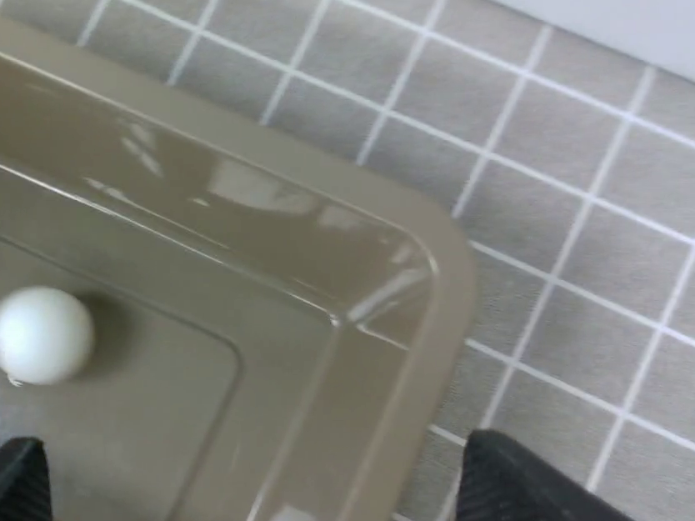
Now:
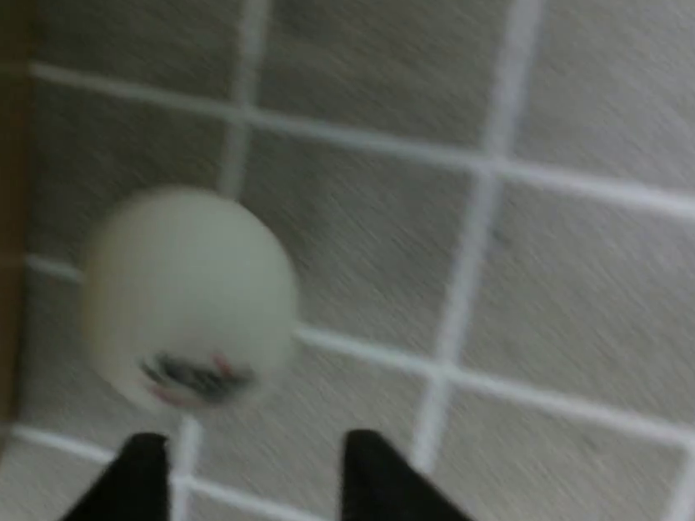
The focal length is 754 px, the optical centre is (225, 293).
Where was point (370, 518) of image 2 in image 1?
on the gripper
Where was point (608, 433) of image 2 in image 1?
out of view
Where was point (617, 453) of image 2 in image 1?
out of view
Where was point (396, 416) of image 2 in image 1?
out of view
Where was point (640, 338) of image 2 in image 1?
out of view
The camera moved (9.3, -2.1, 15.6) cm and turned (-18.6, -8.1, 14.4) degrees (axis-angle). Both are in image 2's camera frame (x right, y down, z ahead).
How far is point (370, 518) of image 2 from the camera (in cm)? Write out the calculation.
Same point in image 1: it moves with the camera, so can't triangulate
Depth ≈ 9.6 cm
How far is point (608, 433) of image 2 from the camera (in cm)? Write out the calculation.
Same point in image 1: out of view, so can't triangulate
Depth ≈ 15.4 cm
